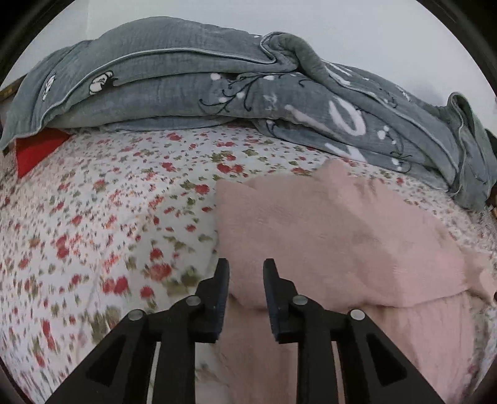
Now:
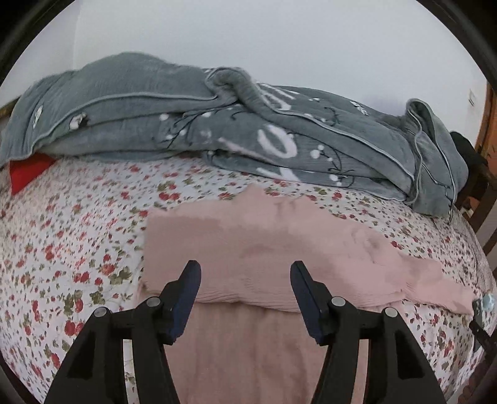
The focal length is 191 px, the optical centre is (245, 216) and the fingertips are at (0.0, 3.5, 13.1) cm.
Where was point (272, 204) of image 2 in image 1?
[352, 184]
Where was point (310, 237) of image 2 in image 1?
[392, 224]
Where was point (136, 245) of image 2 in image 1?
[200, 233]
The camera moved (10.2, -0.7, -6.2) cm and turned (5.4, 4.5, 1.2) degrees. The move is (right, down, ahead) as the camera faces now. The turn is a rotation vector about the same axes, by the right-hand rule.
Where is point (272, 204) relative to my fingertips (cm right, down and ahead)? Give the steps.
Match in image 1: (352, 184)
Lens distortion: too large to triangulate
Depth ≈ 35.3 cm
Right of the camera = (x - centre x) * depth / focal length = (272 - 245) * 35.3 / 191 = 5.0 cm
Down from the camera = (y - centre y) * depth / focal length = (204 - 216) * 35.3 / 191 = -2.2 cm
Offset = (right, down, depth) - fingertips = (5.0, -2.2, 35.3) - (0.0, 3.5, 13.1) = (5.0, -5.7, 22.2) cm
Would closing now pinch that exact spot? no
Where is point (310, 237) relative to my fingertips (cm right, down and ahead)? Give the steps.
Match in image 1: (392, 224)
Lens distortion: too large to triangulate
Depth ≈ 29.8 cm
Right of the camera ≈ 10.5 cm
Down from the camera ≈ 3.5 cm
Offset = (right, down, depth) - fingertips = (10.5, 3.5, 29.8) - (0.0, 3.5, 13.1) = (10.5, 0.0, 16.7) cm
Would closing now pinch that exact spot? no
